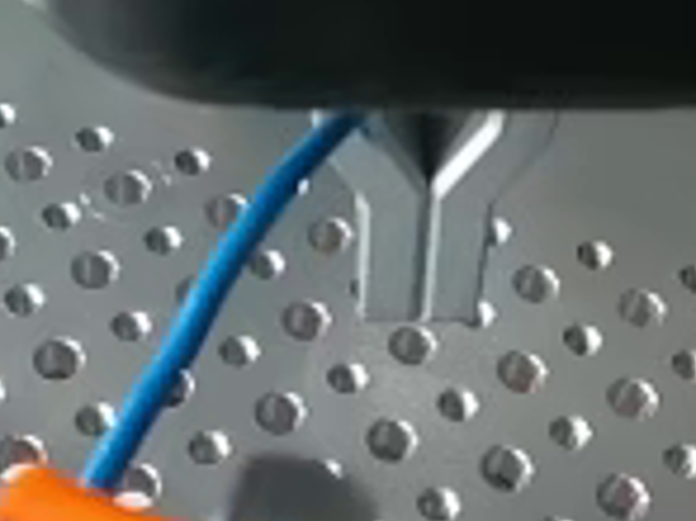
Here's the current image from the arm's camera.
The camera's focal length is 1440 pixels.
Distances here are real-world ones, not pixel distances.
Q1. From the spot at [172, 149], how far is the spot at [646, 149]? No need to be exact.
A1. Roughly 0.10 meters.

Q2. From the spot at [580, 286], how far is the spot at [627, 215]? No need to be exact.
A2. Roughly 0.02 meters.

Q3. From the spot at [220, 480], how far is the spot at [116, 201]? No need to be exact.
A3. Roughly 0.06 meters.

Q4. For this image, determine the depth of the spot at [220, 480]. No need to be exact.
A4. Roughly 0.24 meters.

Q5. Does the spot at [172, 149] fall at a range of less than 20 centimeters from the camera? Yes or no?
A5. No.

